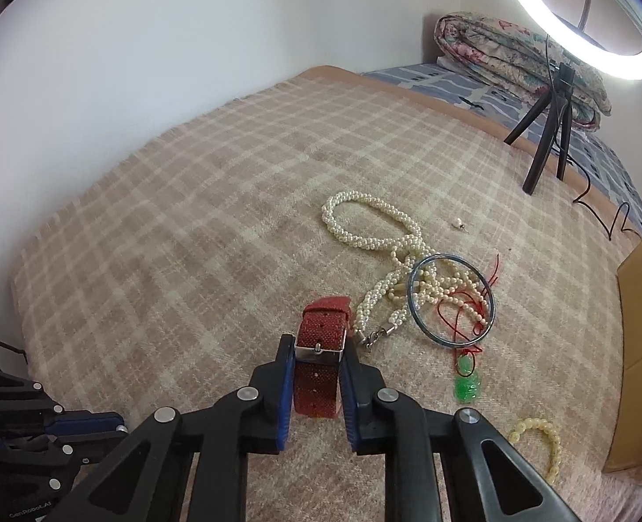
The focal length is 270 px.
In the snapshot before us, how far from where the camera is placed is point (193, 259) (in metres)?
0.200

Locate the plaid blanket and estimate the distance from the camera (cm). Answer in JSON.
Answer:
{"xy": [177, 228], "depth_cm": 22.2}

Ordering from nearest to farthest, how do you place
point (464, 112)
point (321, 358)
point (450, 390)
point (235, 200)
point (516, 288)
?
point (321, 358)
point (450, 390)
point (516, 288)
point (235, 200)
point (464, 112)

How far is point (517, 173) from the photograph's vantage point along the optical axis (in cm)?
28.8

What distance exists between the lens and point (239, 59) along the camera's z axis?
0.375 metres

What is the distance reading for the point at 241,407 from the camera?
2.67 inches

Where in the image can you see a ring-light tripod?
[548, 140]

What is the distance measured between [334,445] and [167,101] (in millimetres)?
482

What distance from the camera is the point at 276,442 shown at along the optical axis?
0.061 meters

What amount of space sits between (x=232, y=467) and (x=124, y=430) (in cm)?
13.9

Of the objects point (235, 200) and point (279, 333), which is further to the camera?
point (235, 200)

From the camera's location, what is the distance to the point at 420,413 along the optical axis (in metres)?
0.066

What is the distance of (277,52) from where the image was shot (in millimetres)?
420

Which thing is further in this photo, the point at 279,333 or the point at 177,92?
the point at 177,92

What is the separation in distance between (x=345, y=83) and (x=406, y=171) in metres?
0.334

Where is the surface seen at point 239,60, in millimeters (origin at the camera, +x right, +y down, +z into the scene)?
(-143, -365, 375)

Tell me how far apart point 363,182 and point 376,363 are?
0.172m

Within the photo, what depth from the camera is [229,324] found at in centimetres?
16.8

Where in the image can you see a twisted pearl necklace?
(371,228)

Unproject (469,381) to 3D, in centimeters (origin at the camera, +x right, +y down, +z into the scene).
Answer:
(9.1, 7.2, 13.6)

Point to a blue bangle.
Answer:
(452, 303)

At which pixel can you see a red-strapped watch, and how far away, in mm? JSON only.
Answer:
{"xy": [325, 312], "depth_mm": 116}

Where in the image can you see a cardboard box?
(637,361)
